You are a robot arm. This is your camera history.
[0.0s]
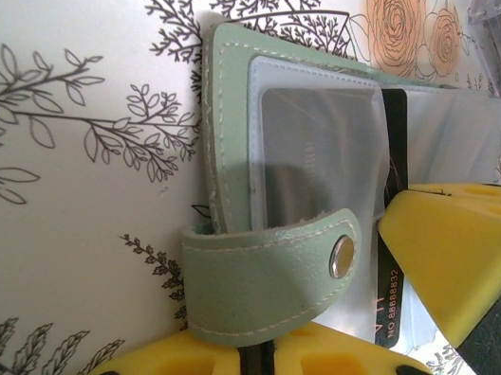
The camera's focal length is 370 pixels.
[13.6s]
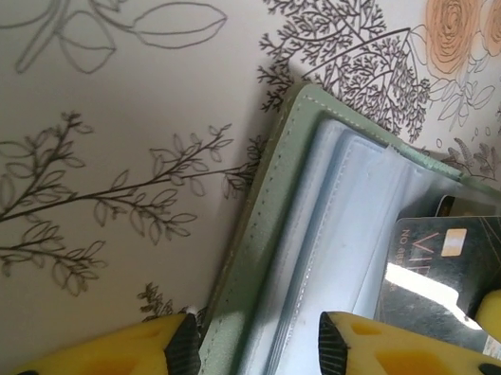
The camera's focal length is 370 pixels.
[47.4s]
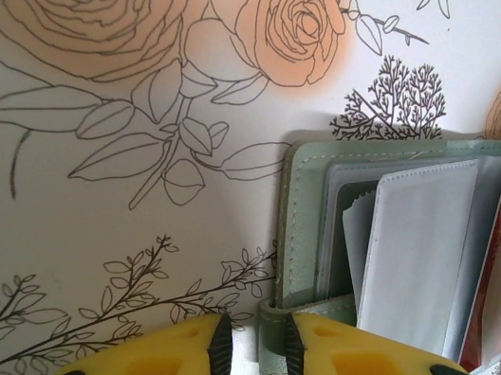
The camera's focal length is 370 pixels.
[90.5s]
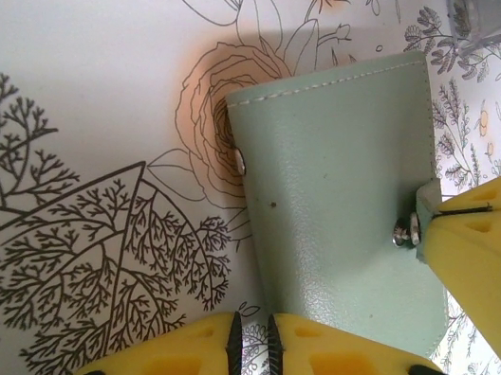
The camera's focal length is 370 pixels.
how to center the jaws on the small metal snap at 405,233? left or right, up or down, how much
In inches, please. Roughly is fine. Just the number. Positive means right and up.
[2, 1]
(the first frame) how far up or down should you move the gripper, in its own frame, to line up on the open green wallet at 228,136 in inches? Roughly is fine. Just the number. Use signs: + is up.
2
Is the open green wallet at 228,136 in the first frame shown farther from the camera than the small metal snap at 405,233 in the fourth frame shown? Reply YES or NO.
NO
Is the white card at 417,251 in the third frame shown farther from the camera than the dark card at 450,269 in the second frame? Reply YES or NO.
NO
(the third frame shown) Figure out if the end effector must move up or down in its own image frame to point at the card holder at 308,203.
up
